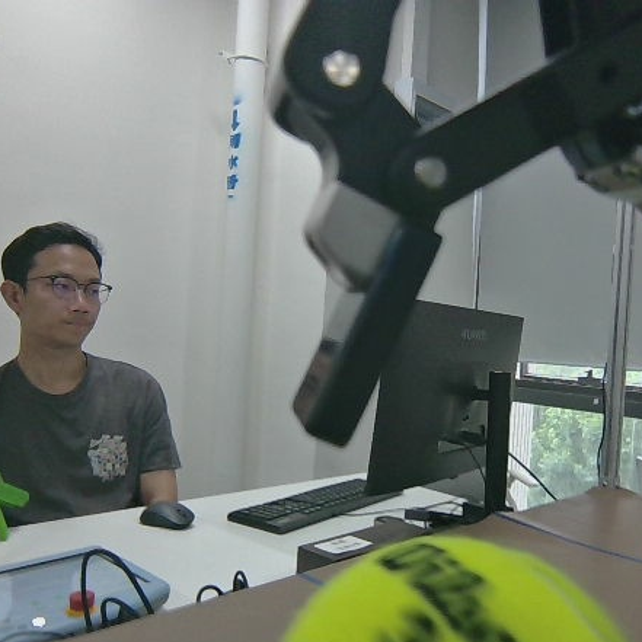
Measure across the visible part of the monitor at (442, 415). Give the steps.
Physical span ≈ 31.4 cm
Opposite edges: (436, 480), (454, 306)
Apparent span = √((454 - 436)² + (480 - 306)²) = 175 px
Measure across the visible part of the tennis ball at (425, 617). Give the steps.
Physical span ≈ 6.1 cm
Opposite edges: (297, 617), (607, 617)
Apparent span = 607 - 297 = 310 px
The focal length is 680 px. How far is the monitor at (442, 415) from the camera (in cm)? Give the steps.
Depth = focal length × physical span / apparent span = 680 × 31.4 / 175 = 122.0 cm
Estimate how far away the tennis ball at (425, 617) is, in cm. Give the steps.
Depth = focal length × physical span / apparent span = 680 × 6.1 / 310 = 13.4 cm
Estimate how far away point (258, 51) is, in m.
2.527
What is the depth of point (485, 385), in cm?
132.8
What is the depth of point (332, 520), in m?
1.367
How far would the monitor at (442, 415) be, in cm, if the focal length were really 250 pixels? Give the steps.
Depth = focal length × physical span / apparent span = 250 × 31.4 / 175 = 44.9 cm
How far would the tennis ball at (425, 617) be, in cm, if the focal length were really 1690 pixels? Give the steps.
Depth = focal length × physical span / apparent span = 1690 × 6.1 / 310 = 33.3 cm
